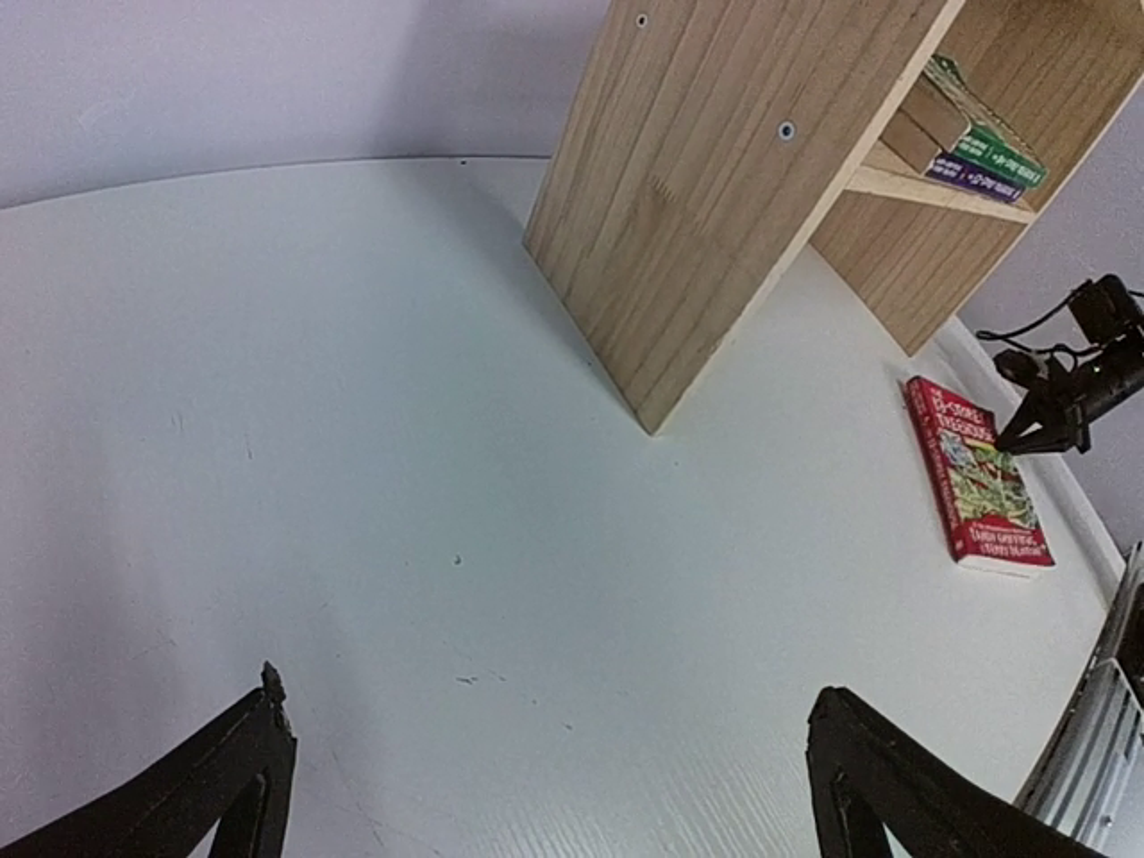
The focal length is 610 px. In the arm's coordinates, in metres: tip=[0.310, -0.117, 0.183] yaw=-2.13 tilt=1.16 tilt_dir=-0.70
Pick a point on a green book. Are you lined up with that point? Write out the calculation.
Green book: pixel (942, 106)
Where the gripper would land, going straight down: (424, 796)
Error right in the image ≈ 0.196 m
Error up in the image ≈ 0.280 m
Image right, in the arm's axes = (cos(yaw), sin(yaw)) = (cos(-2.13), sin(-2.13)) = (-0.531, -0.848)
Image up, in the arm's axes = (-sin(yaw), cos(yaw)) = (0.848, -0.531)
Move = error right · image right + error up · image up = 0.196 · (-0.531, -0.848) + 0.280 · (0.848, -0.531) = (0.133, -0.315) m
Goal = tip + move = (0.310, -0.117) + (0.133, -0.315) = (0.443, -0.432) m
Length of the move = √(0.133² + (-0.315)²) = 0.342 m
Lined up (within 0.02 m)? 0.342 ≥ 0.02, so no
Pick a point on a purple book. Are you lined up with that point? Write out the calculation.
Purple book: pixel (955, 170)
Where the gripper would land, going straight down: (424, 796)
Error right in the image ≈ 0.237 m
Error up in the image ≈ 0.286 m
Image right, in the arm's axes = (cos(yaw), sin(yaw)) = (cos(-2.13), sin(-2.13)) = (-0.531, -0.848)
Image up, in the arm's axes = (-sin(yaw), cos(yaw)) = (0.848, -0.531)
Move = error right · image right + error up · image up = 0.237 · (-0.531, -0.848) + 0.286 · (0.848, -0.531) = (0.117, -0.353) m
Goal = tip + move = (0.310, -0.117) + (0.117, -0.353) = (0.427, -0.470) m
Length of the move = √(0.117² + (-0.353)²) = 0.372 m
Lined up (within 0.02 m)? 0.372 ≥ 0.02, so no
